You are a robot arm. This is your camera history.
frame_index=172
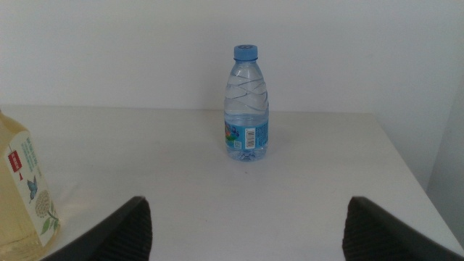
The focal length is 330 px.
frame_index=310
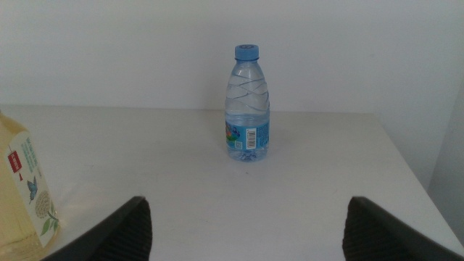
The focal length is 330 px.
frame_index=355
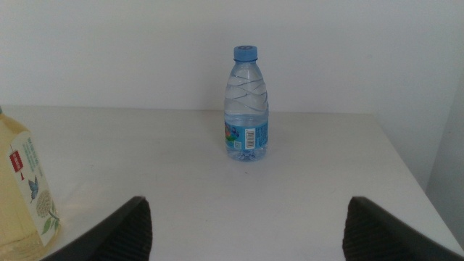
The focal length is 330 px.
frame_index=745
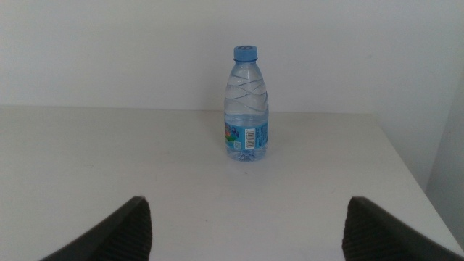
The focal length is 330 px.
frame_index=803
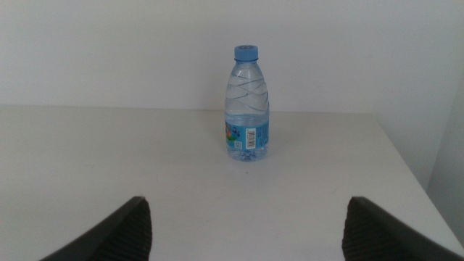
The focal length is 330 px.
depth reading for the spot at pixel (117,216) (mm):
97
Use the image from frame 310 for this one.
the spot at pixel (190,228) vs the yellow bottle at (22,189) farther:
spot at pixel (190,228)
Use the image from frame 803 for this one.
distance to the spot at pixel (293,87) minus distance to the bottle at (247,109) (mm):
179
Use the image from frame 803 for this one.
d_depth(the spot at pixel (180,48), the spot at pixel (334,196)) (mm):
196
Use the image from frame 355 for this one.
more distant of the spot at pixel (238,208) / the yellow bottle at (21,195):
spot at pixel (238,208)
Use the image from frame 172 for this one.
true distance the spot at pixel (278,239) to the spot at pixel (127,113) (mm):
415
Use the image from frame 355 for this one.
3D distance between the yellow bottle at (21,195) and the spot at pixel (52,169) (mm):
189
